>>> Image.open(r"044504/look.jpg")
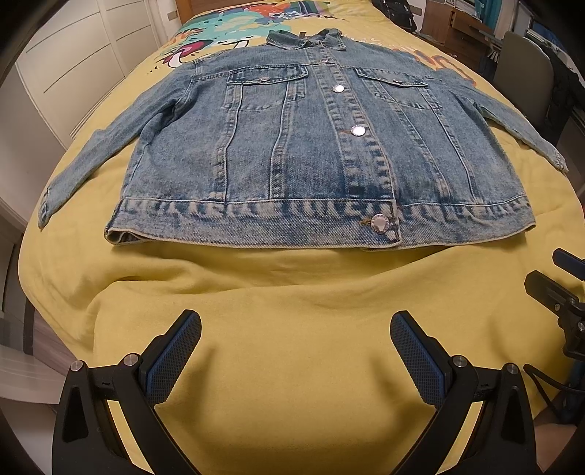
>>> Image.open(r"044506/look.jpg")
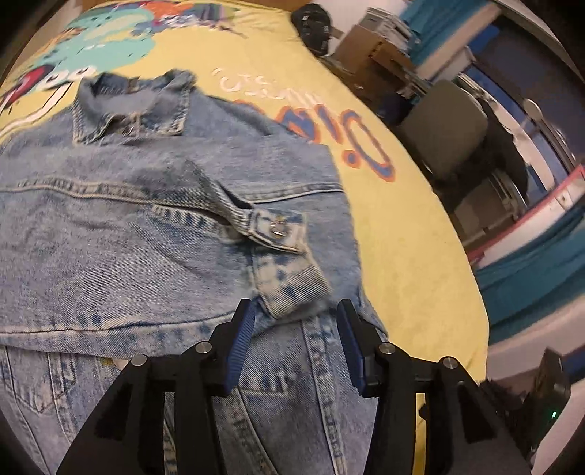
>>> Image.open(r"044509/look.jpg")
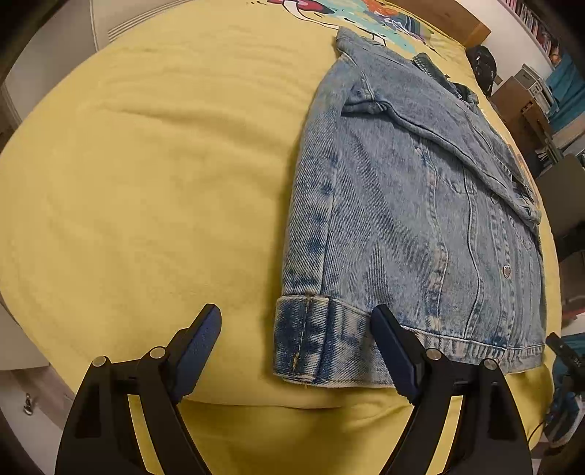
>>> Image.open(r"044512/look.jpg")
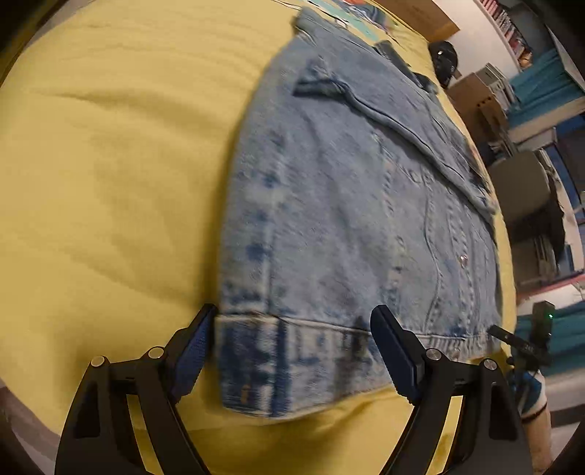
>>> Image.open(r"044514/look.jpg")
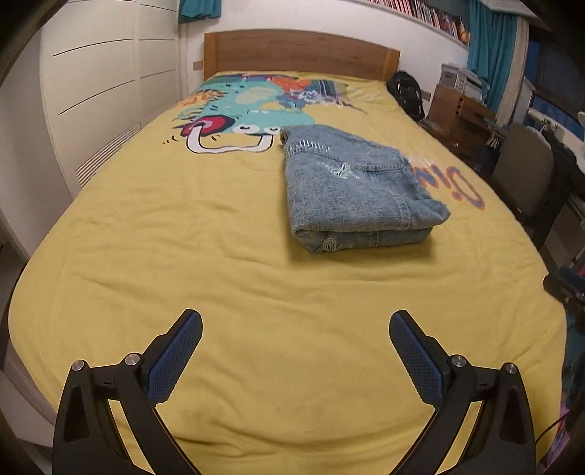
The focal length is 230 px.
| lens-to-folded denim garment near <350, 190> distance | 30cm. |
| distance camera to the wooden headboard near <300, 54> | 134cm. |
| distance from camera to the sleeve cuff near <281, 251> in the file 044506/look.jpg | 16cm. |
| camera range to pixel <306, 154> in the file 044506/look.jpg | 27cm. |
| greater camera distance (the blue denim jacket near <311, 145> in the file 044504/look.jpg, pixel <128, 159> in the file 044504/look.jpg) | Pixel <128, 159> in the file 044504/look.jpg. |
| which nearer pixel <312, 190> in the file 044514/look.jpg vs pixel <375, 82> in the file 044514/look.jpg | Pixel <312, 190> in the file 044514/look.jpg. |
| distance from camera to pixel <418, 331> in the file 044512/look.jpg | 15cm. |
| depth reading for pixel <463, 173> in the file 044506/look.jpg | 79cm. |
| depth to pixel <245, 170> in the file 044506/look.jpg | 23cm. |
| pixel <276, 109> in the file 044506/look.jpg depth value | 35cm. |
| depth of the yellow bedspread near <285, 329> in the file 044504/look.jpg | 16cm. |
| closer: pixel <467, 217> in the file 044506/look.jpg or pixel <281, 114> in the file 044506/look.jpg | Pixel <281, 114> in the file 044506/look.jpg. |
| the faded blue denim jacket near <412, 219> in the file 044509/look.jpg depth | 16cm. |
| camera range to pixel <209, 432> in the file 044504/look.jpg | 11cm. |
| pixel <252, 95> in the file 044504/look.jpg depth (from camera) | 27cm. |
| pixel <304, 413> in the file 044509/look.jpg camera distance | 11cm. |
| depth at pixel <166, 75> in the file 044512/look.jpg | 11cm. |
